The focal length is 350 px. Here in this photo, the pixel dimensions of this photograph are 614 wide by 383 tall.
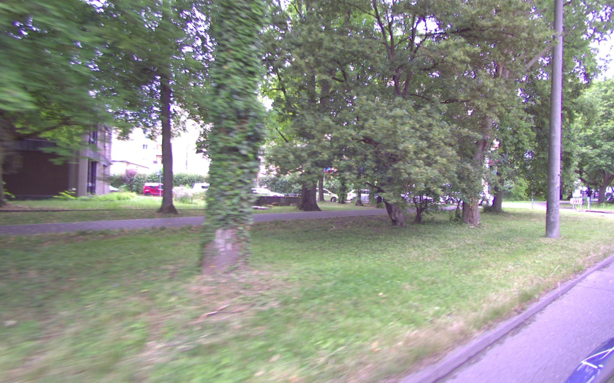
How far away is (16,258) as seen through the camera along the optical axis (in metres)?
6.50

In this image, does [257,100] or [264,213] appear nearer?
[257,100]

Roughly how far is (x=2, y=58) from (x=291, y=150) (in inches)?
222

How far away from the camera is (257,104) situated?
4723 millimetres

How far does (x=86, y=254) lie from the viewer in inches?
279

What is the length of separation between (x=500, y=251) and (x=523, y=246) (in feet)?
3.89

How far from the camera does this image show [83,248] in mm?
7777

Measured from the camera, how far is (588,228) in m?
13.0

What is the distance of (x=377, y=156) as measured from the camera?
8330 millimetres

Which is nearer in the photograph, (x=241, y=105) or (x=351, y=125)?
(x=241, y=105)

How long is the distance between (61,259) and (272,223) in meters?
7.28

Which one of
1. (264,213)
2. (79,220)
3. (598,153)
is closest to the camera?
(79,220)

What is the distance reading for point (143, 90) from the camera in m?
5.40

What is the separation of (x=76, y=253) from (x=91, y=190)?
22059mm

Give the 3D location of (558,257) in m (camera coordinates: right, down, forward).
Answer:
(5.16, 1.30, 7.23)

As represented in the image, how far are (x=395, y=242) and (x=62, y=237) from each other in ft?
27.5

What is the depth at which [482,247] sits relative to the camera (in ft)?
29.2

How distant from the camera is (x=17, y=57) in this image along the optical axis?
10.5 feet

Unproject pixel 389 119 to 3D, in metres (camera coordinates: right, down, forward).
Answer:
(1.76, -1.49, 7.53)

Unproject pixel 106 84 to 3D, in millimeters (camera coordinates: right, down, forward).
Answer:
(-2496, -1281, 4404)

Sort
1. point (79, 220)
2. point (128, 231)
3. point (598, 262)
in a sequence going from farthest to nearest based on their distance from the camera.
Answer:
1. point (79, 220)
2. point (128, 231)
3. point (598, 262)

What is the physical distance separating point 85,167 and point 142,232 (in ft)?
49.2

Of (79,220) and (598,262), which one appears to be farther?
(79,220)
